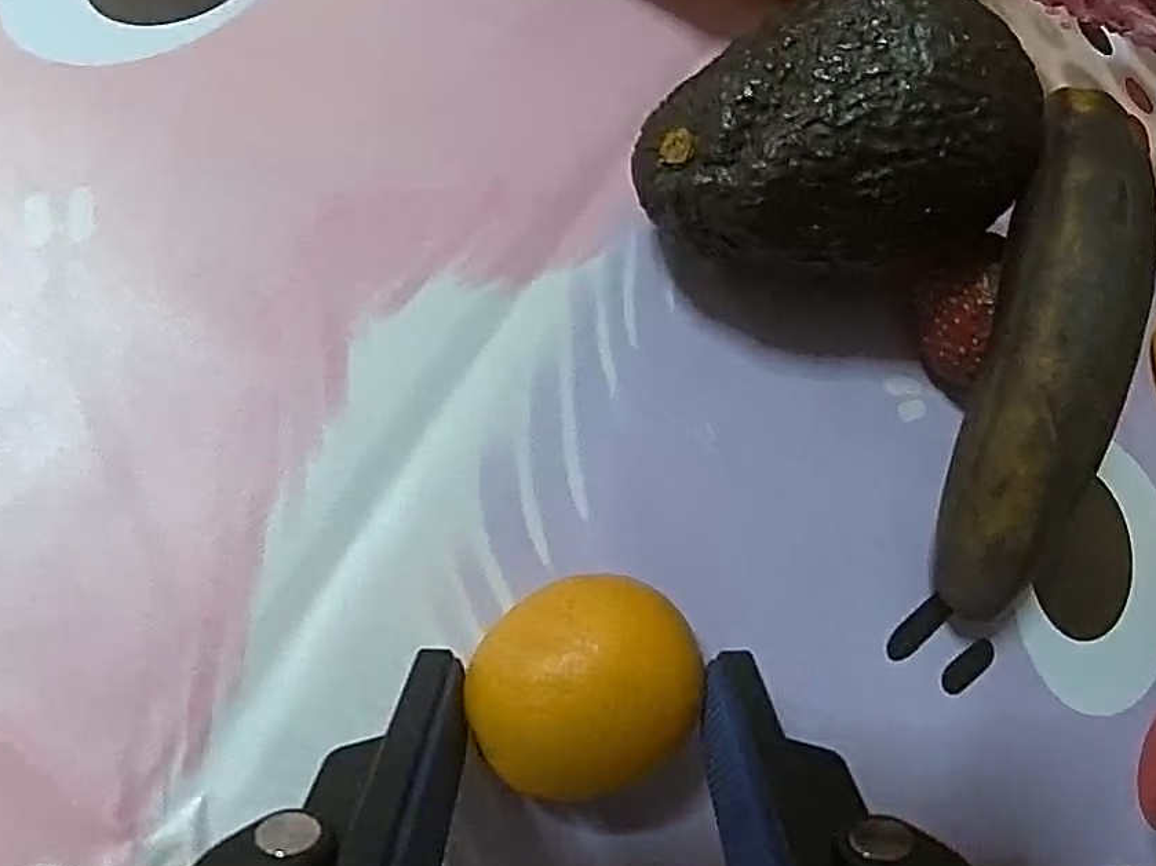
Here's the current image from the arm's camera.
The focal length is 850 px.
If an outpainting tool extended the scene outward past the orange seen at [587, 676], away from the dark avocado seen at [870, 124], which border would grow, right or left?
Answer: left
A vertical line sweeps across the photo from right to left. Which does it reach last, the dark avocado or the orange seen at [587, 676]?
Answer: the orange
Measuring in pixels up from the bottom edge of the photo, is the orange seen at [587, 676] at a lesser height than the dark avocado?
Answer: yes
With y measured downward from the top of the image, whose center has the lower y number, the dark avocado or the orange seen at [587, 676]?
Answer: the dark avocado
